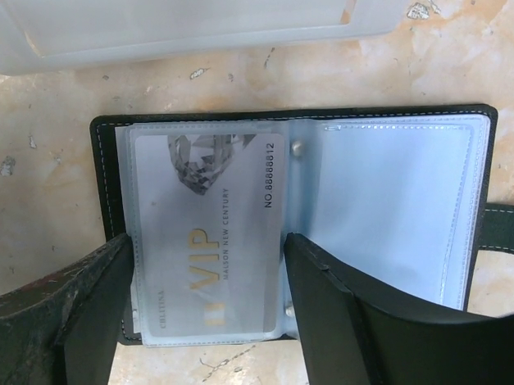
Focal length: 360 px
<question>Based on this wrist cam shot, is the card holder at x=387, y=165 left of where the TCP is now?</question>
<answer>no</answer>
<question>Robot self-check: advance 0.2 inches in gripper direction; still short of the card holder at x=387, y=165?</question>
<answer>yes</answer>
